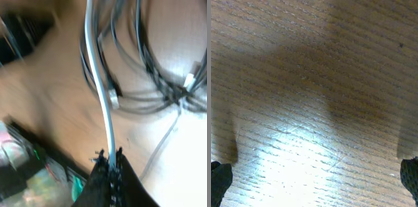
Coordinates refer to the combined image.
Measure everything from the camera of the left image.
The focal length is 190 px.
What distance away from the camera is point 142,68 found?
225 mm

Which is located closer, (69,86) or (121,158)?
(121,158)

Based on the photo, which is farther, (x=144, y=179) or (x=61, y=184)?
(x=61, y=184)

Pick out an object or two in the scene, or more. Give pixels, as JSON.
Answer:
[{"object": "white cable", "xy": [100, 86]}]

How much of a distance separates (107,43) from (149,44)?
60 mm

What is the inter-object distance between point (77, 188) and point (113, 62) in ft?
1.042

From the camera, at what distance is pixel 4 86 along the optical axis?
52.6cm

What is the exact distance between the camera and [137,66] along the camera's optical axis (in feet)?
0.745

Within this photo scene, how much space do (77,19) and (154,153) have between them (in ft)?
0.715

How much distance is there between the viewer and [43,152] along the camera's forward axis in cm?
47.1

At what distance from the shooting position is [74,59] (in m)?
0.295

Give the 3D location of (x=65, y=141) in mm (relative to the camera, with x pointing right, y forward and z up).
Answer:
(-86, 430, -88)

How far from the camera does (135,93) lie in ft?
0.811

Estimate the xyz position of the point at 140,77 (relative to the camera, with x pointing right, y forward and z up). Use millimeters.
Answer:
(46, 232, 32)

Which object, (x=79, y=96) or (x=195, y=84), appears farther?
(x=79, y=96)

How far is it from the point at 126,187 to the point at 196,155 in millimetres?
199

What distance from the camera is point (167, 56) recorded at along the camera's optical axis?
0.199m

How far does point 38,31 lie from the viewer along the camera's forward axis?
0.248m
